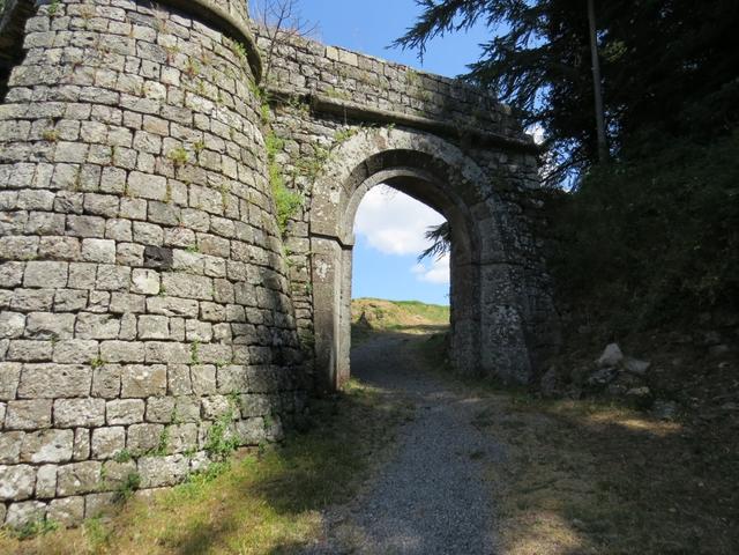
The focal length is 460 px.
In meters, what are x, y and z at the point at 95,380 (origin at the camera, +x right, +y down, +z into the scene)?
(-2.13, 0.80, 3.60)

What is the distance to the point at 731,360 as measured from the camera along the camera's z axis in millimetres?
5043

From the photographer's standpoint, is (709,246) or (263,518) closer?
(263,518)

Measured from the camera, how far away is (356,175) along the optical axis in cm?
713

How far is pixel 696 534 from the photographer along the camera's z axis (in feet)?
9.70

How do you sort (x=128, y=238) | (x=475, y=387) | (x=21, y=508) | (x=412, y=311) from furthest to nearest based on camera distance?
(x=412, y=311)
(x=475, y=387)
(x=128, y=238)
(x=21, y=508)

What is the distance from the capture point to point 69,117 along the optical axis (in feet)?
14.0

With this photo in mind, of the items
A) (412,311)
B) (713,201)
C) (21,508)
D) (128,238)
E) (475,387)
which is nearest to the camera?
(21,508)

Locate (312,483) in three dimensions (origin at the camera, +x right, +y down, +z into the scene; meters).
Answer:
(-0.47, 1.71, 3.85)

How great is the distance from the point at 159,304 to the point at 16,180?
160cm

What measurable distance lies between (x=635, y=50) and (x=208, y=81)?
7662mm

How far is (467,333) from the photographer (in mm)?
8062

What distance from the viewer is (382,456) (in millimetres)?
4590

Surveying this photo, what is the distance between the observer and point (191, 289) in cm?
422

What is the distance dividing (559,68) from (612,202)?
3852 millimetres

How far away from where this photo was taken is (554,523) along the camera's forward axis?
316 centimetres

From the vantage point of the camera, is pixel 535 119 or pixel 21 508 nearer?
pixel 21 508

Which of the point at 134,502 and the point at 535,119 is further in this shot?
the point at 535,119

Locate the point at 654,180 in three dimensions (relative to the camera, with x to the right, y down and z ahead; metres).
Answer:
(4.17, -1.41, 6.79)

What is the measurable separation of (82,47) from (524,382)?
23.1 ft

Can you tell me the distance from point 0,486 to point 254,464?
1.78 metres

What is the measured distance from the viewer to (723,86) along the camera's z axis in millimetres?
6344

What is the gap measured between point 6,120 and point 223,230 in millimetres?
2124
